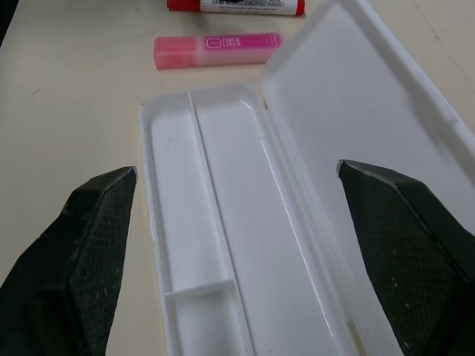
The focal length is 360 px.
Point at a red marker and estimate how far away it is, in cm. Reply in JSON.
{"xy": [195, 4], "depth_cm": 33.1}
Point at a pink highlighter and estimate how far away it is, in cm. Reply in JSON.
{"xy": [175, 52], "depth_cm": 28.9}
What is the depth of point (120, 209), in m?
0.090
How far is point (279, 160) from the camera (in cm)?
23.7
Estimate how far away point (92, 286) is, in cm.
6.7
